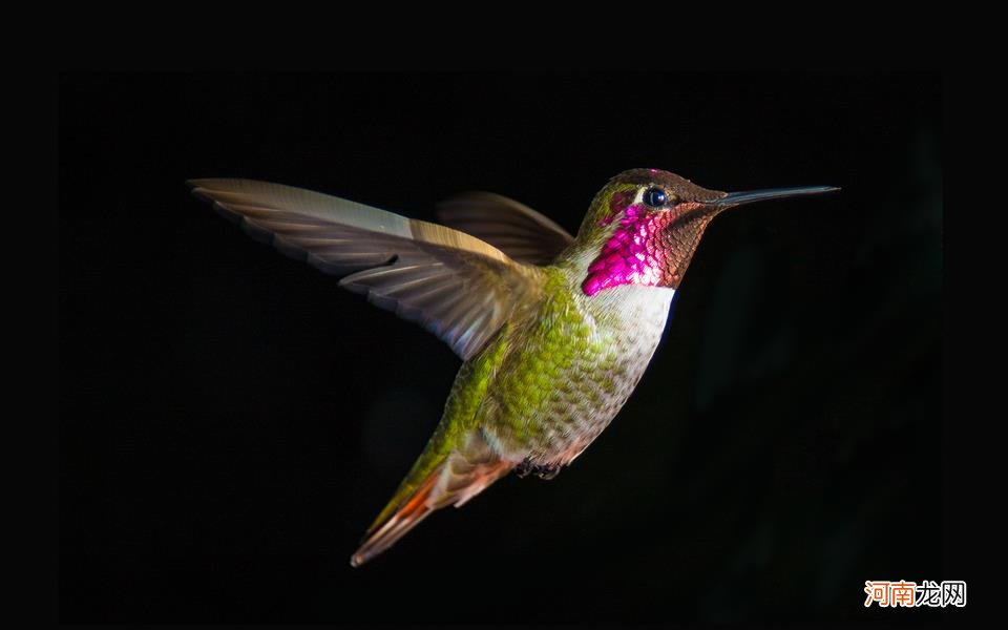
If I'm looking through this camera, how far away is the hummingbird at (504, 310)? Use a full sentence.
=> The hummingbird at (504, 310) sits 8.0 in from the camera.
